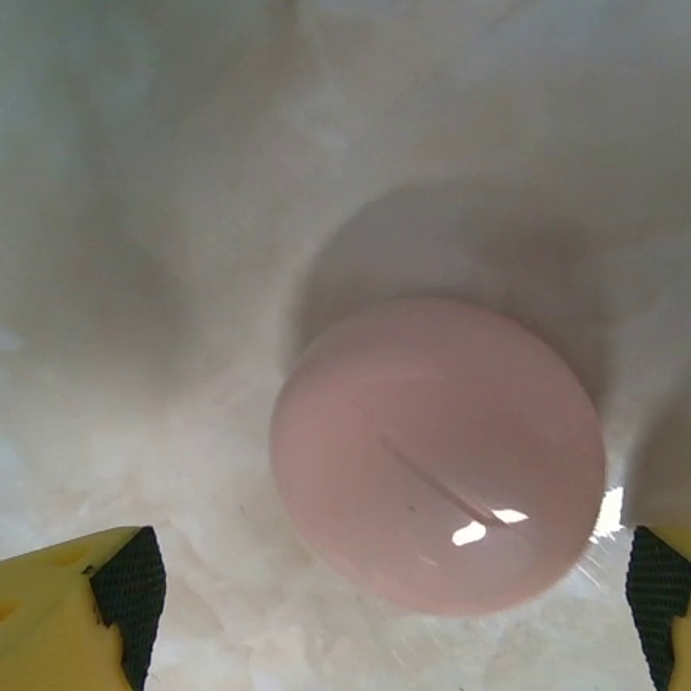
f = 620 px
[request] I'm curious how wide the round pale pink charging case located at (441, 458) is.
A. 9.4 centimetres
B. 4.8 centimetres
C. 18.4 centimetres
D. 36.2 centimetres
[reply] B
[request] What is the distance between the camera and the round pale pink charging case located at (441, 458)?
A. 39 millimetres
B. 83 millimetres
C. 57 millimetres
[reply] B
